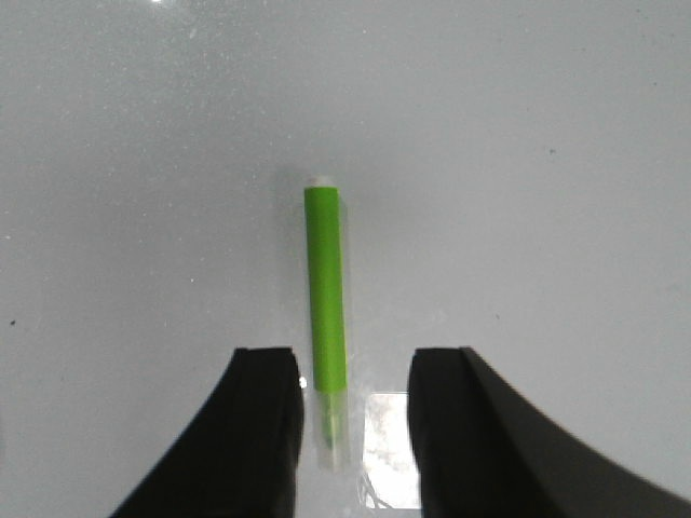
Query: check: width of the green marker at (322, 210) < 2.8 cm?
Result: Yes.
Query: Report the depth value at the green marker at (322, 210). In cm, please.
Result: 24.0 cm.
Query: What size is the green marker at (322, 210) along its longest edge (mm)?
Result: 138 mm.
